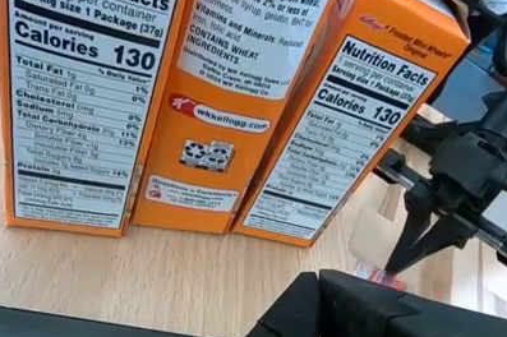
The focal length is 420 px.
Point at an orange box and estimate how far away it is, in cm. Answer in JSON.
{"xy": [88, 35], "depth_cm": 11.0}
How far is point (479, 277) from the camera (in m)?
0.528
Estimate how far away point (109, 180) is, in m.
0.149
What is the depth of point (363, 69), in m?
0.138
